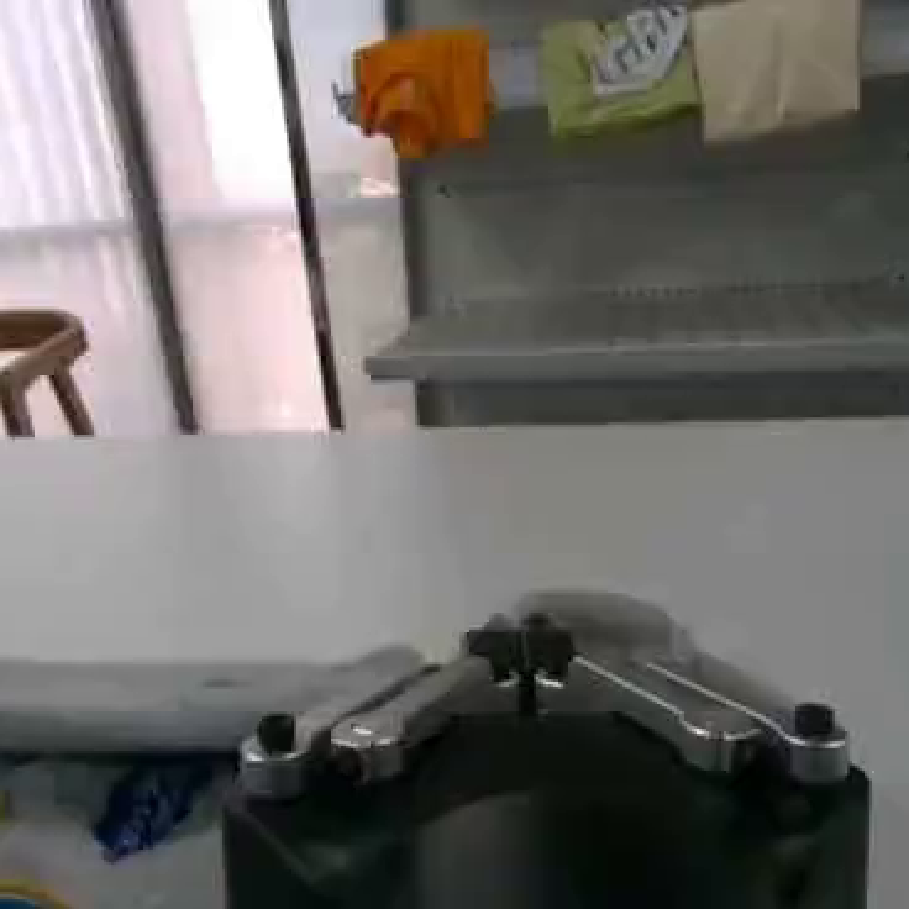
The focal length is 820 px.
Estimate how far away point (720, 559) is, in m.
0.416
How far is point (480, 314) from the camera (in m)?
1.414
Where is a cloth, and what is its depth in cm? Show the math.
Position in the image: (771, 45)
Edge pixels: (697, 71), (858, 71)
Size in pixels = 858 - 697 = 161 px
Actual size ≈ 19.1 cm
Distance from the camera = focal length · actual size / size in pixels = 820 · 19.1 / 161 = 97.3 cm
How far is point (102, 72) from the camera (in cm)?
175.8
